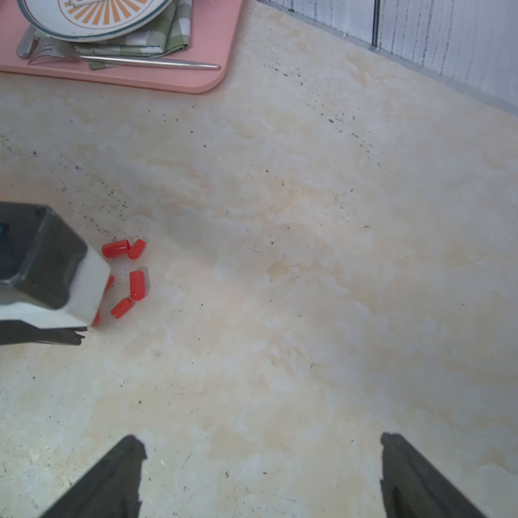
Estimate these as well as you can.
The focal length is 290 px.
Operator: fingertips to the pink tray located at 209,54 under 30 inches?
[A] No
[B] Yes
Robot: [B] Yes
Operator: To point my fingers straight at the plate located at 96,17, up or down in my image?
[A] up
[B] down
Robot: [A] up
Operator: How far ahead, along the approach direction, is the plate located at 96,17 from the gripper fingers?
[A] 27.1 inches
[B] 14.0 inches
Robot: [B] 14.0 inches
